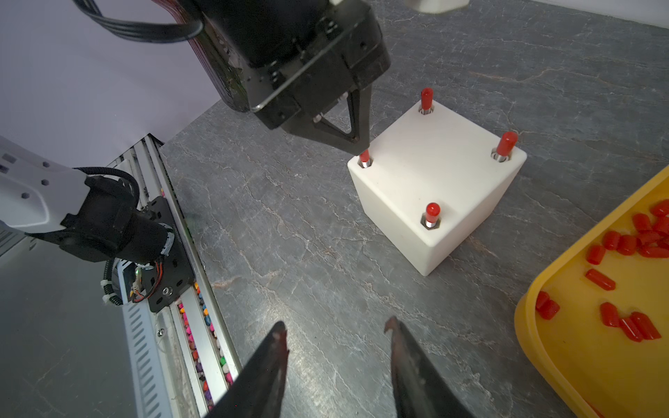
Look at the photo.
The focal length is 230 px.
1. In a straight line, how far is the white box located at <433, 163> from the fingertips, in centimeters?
16.2 cm.
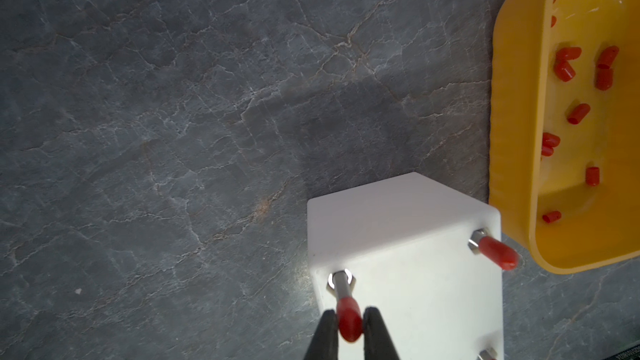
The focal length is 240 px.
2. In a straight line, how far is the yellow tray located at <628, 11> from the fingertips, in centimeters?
35.5 cm.
